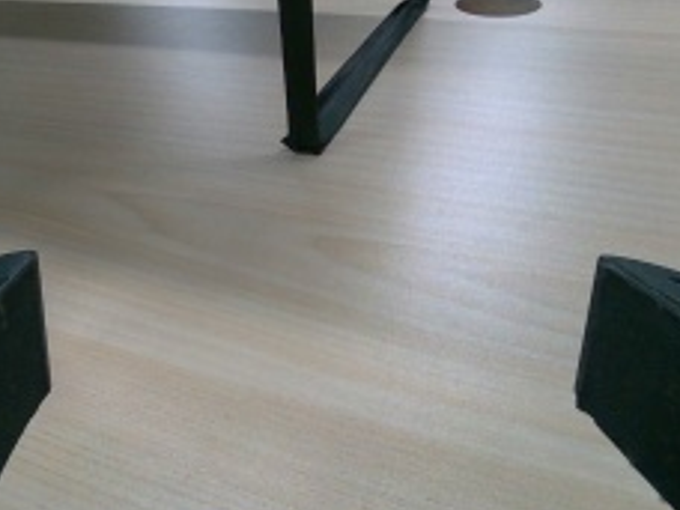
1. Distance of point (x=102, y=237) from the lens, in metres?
0.301 metres
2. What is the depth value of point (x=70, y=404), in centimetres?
22.0 centimetres
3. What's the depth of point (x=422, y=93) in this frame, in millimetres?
430 millimetres
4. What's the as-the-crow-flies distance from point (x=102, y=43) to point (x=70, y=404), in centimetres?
40.1 centimetres
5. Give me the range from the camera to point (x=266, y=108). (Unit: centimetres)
41.4 centimetres
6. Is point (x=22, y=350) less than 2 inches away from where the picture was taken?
No
